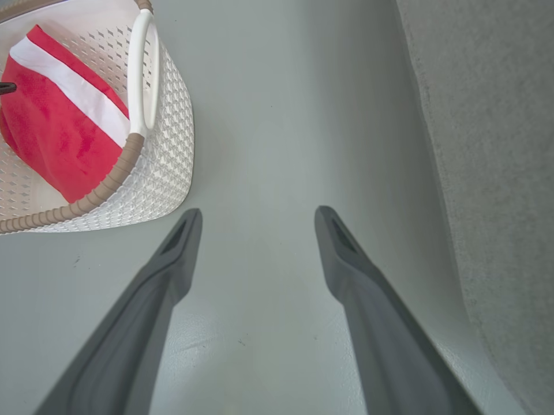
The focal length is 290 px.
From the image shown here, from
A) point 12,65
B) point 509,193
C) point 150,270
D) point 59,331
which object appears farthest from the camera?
point 59,331

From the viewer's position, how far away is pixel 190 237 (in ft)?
0.300

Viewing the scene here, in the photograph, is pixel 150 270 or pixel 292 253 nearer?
pixel 150 270

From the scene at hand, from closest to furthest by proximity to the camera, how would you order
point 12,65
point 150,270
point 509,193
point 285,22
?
point 150,270
point 509,193
point 12,65
point 285,22

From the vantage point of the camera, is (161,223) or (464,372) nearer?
(464,372)

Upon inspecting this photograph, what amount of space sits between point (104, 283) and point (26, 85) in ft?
0.807

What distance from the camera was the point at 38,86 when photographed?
28.1 centimetres

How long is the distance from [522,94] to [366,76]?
260 mm

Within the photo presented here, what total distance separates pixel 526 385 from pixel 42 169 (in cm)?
47.9

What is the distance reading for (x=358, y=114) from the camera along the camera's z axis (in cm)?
34.7

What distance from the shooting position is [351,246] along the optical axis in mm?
90

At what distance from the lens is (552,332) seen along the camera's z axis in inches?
4.84

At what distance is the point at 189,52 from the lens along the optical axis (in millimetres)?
395

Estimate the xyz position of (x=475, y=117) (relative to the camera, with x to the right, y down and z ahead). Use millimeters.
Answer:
(101, -46, 155)

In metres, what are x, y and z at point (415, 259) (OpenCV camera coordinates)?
(0.138, 0.052, 0.303)

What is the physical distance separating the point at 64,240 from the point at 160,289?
377mm

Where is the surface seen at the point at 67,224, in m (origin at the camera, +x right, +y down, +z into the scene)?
(-0.168, 0.014, 0.210)

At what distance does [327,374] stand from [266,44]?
0.404m

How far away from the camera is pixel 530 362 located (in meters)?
0.142

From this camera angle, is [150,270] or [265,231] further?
[265,231]

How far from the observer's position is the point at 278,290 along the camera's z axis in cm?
30.8

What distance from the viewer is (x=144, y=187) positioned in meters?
0.224

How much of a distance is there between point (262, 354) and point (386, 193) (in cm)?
21.3
